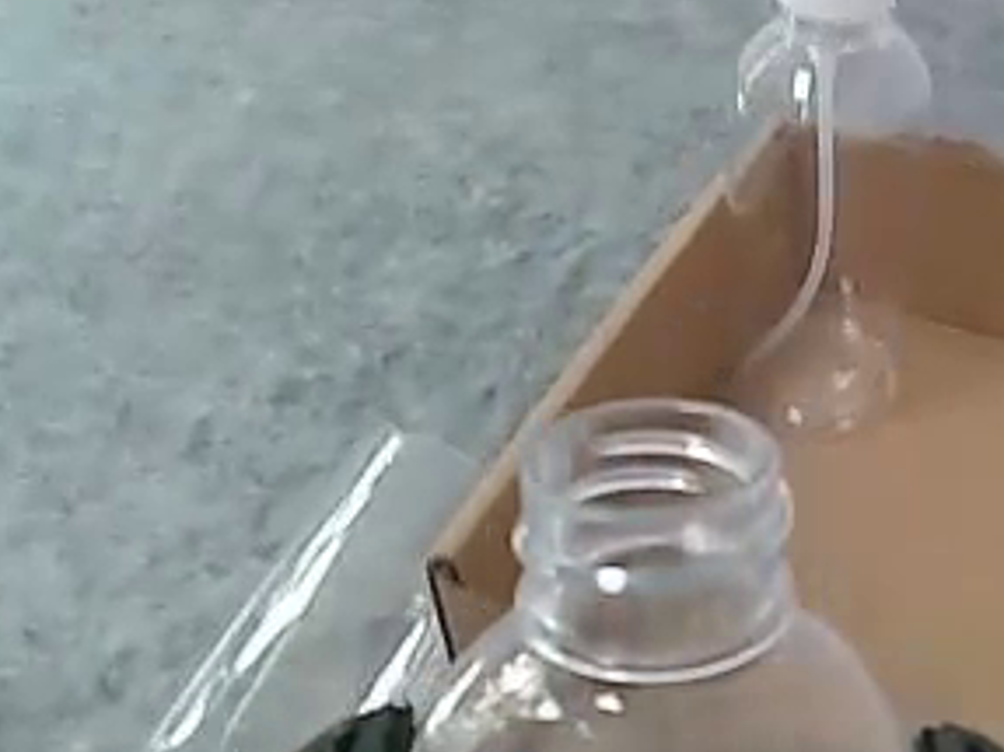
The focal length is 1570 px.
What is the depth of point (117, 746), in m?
0.327
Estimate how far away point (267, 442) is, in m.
0.386
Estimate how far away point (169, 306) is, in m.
0.423
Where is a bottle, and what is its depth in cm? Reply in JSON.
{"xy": [834, 71], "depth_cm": 31.5}
